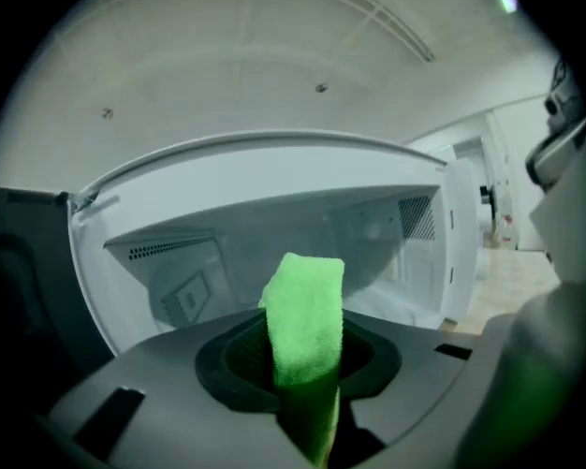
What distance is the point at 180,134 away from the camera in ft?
7.86

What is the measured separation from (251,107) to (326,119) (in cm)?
198.7

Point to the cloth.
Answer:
(304, 309)

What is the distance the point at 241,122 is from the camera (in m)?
2.79

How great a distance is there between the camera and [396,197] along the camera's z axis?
180 mm

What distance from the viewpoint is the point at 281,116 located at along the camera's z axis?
2881mm

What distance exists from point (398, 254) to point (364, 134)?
391.8 cm

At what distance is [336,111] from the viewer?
291.1 cm

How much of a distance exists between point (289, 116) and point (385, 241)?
4018 millimetres

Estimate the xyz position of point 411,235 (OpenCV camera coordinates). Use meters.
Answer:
(0.171, 0.001, 0.169)

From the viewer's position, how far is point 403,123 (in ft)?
6.28

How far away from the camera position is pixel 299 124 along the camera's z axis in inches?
129.47

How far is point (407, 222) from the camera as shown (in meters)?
0.17

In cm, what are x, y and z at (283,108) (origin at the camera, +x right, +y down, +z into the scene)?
(-23.4, -291.5, 262.6)
